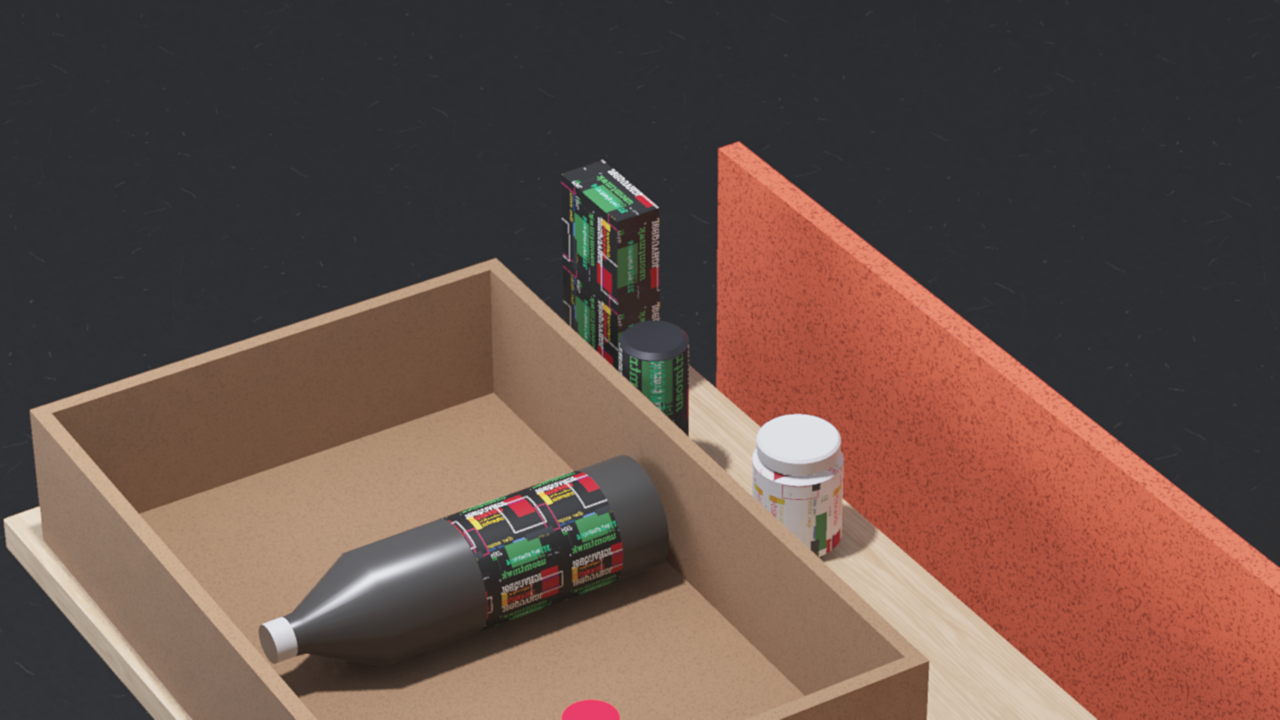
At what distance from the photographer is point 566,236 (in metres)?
3.336

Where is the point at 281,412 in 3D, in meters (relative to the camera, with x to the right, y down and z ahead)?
(-0.277, 0.041, 3.282)

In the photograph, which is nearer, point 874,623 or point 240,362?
point 874,623

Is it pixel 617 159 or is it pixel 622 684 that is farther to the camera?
pixel 617 159

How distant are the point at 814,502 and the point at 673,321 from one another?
151.2 centimetres

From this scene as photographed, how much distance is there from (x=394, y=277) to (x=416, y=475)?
146.8cm

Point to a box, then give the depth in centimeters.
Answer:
(608, 257), 328.3 centimeters

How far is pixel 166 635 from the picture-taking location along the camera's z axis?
3046 millimetres

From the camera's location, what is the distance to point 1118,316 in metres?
4.679

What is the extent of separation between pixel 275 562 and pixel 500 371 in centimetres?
27.2

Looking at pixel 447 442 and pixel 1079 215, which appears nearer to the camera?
pixel 447 442

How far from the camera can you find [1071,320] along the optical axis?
4672mm

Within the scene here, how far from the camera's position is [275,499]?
128.77 inches

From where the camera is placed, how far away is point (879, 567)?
3201 millimetres

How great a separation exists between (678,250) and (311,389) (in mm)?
1543

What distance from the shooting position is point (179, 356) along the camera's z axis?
181.87 inches

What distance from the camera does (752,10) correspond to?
5.249m

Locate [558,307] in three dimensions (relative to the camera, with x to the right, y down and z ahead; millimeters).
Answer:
(-90, -58, 4697)
